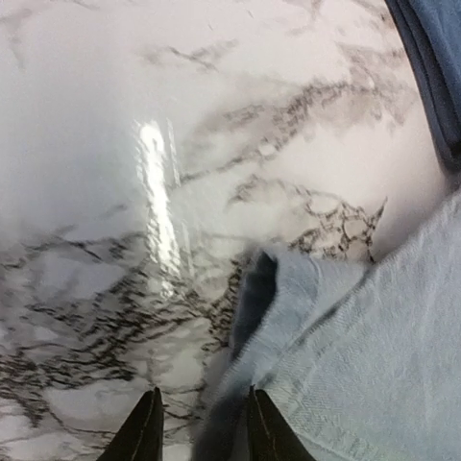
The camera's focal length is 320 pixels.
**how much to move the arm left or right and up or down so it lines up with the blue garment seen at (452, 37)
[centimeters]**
right 13.0 / up 13.5

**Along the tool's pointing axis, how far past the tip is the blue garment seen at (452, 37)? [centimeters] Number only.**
8.4

